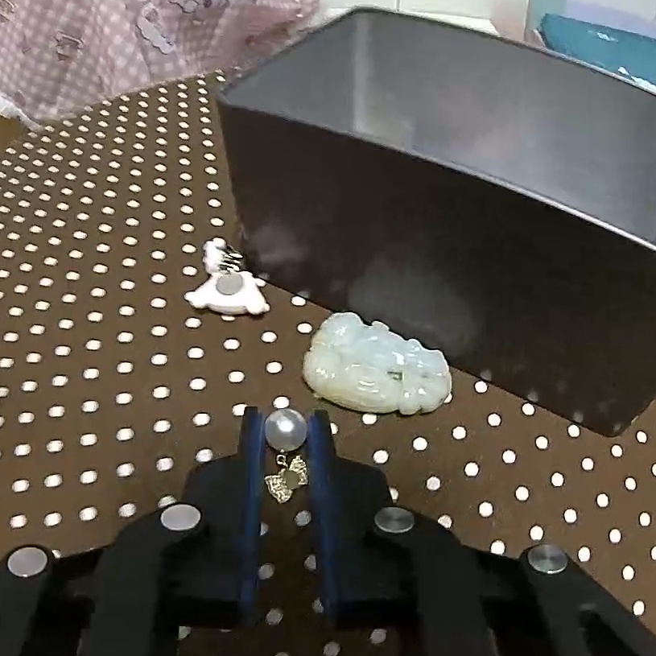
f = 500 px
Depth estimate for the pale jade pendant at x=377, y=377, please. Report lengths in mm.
Approximately 136 mm.

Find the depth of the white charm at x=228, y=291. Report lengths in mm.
Its depth is about 168 mm.

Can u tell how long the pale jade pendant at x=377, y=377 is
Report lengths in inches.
My estimate is 1.7 in.

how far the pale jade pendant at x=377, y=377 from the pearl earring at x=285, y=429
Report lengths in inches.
Somewhere around 1.2 in.

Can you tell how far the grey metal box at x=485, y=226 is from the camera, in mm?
The grey metal box at x=485, y=226 sits about 103 mm away.

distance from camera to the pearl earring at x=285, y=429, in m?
It's about 0.123 m away.

